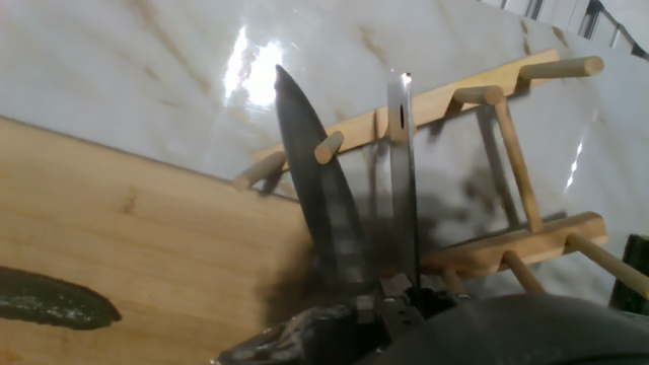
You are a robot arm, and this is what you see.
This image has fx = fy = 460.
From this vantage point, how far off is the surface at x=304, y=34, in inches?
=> 13.0 inches
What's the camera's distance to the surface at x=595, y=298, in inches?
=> 14.7 inches
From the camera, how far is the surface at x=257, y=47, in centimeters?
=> 32.7 centimeters
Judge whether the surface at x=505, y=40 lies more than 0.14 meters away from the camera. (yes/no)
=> Yes
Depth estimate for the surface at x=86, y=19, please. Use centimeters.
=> 31.6 centimeters
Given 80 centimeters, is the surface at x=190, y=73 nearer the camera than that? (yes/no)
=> Yes
